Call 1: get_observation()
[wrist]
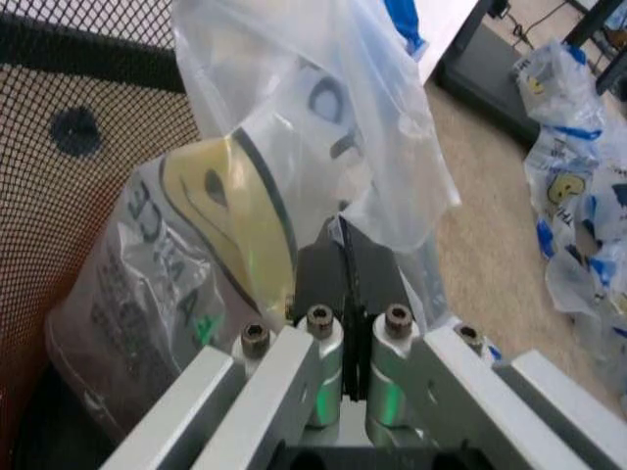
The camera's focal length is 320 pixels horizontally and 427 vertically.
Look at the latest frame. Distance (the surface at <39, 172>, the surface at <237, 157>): 33.4 cm
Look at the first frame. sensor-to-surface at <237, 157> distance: 14.8 cm
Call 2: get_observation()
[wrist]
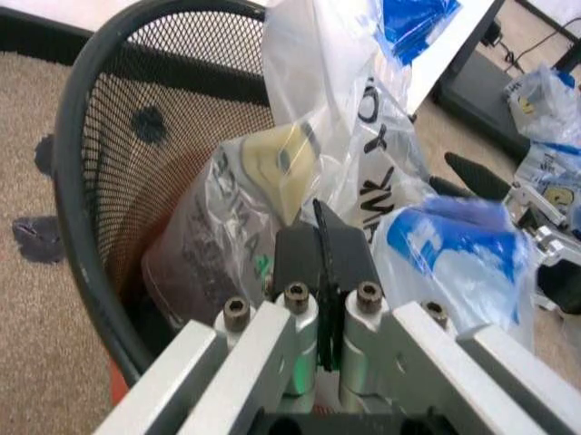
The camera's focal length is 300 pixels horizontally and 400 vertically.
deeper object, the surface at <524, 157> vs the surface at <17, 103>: the surface at <524, 157>
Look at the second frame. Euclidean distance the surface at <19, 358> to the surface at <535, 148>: 127.1 cm
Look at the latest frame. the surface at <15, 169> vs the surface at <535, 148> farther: the surface at <535, 148>
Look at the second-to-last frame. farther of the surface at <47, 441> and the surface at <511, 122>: the surface at <511, 122>
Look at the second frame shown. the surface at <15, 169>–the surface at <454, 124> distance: 106.2 cm
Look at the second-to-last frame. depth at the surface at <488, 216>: 75.3 cm
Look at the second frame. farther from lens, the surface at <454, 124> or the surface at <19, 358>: the surface at <454, 124>
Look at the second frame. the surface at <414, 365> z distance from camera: 6.8 cm
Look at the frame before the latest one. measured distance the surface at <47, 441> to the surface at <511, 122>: 112.8 cm
